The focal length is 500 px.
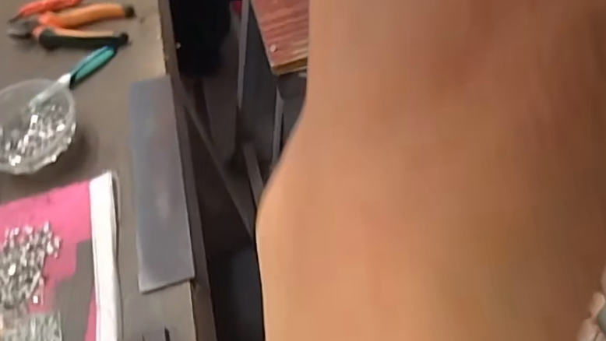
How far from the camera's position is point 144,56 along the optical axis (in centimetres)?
59.6

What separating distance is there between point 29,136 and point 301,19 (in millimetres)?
348

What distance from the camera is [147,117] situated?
534 mm

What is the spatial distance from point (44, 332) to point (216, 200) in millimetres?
479

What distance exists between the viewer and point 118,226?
0.469m

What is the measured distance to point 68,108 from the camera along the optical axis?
521 millimetres

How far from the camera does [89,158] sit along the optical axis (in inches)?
20.24

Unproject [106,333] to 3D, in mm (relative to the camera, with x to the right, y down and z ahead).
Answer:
(-163, 135, 413)

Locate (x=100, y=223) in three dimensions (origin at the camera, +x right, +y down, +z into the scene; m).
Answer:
(-0.188, 0.050, 0.465)

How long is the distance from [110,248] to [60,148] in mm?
118

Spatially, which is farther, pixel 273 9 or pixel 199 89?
pixel 199 89

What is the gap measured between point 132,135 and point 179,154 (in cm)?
5.6

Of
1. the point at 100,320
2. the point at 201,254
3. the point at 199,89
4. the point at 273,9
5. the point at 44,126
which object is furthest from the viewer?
the point at 199,89

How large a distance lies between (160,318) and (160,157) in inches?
6.57

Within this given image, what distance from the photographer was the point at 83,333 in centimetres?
41.4

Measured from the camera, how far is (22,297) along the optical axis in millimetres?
432

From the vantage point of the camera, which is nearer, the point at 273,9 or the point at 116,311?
the point at 116,311

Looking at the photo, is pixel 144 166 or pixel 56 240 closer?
pixel 56 240

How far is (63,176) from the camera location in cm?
50.0

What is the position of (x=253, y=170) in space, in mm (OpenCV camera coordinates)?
(-121, -1, 1220)

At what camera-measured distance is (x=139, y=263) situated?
444 millimetres

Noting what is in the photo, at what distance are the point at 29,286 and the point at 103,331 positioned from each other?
0.273 ft

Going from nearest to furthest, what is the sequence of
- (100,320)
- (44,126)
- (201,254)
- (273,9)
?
1. (100,320)
2. (201,254)
3. (44,126)
4. (273,9)
